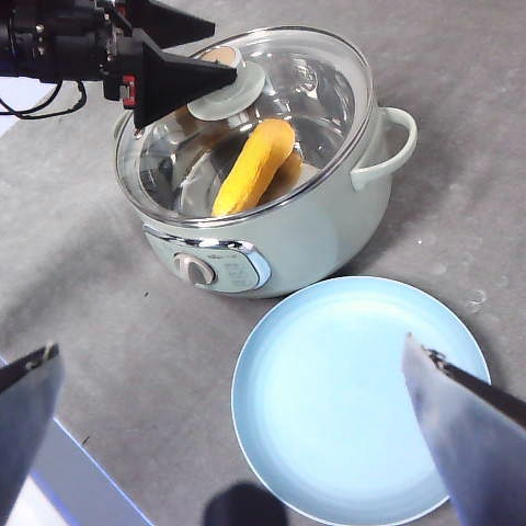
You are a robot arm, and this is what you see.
Looking down the gripper's axis, the fingertips are behind the light-blue plate at (332, 441) by 0.195 m.
The gripper's vertical error to the light-blue plate at (332, 441), expressed in its own frame, is 0.199 m down.
The lateral shift required before the jaws line up with the light-blue plate at (332, 441) is 0.075 m to the right.
